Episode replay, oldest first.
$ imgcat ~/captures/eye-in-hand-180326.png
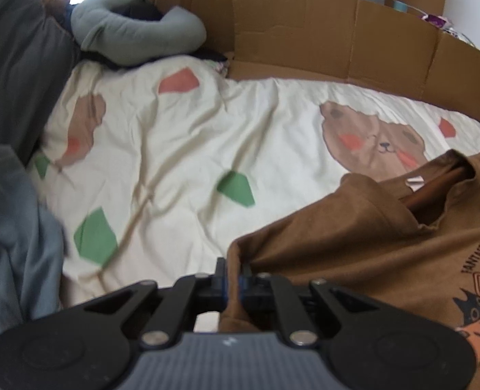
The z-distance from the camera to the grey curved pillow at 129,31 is 13.5 inches.
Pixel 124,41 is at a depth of 13.7 inches.
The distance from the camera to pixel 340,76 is 22.1 inches.
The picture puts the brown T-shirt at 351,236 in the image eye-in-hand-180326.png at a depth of 6.4 inches.
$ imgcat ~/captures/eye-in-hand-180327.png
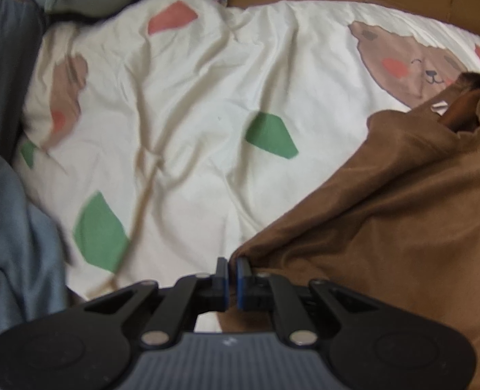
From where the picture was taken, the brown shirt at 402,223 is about 6.4 inches away.
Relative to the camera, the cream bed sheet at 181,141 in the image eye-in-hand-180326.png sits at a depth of 13.1 inches.
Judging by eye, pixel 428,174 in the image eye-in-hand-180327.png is 6.4 inches from the camera.
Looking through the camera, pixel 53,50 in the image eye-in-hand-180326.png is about 12.0 inches away.
